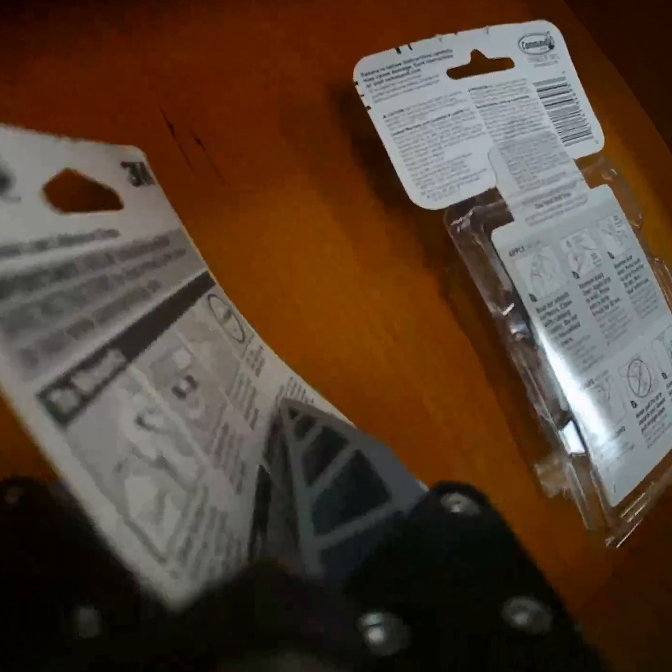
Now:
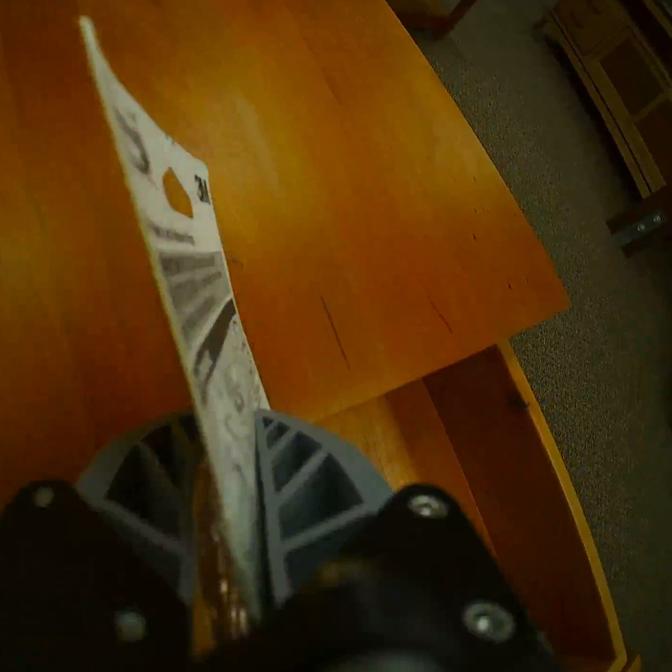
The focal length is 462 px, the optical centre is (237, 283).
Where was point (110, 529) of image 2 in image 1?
on the gripper
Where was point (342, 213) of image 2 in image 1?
out of view
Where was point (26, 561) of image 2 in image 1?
on the gripper
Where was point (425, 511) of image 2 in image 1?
on the gripper
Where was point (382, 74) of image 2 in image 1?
out of view
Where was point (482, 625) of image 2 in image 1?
on the gripper
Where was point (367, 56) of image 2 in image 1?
out of view
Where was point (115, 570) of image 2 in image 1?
on the gripper
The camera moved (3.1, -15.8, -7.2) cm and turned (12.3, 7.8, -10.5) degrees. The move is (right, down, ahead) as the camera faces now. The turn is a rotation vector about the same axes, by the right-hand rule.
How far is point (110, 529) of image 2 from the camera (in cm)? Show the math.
Match in image 1: it moves with the camera, so can't triangulate
Estimated depth: about 7.3 cm
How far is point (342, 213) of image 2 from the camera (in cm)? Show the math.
Match in image 1: out of view, so can't triangulate
Estimated depth: about 25.6 cm
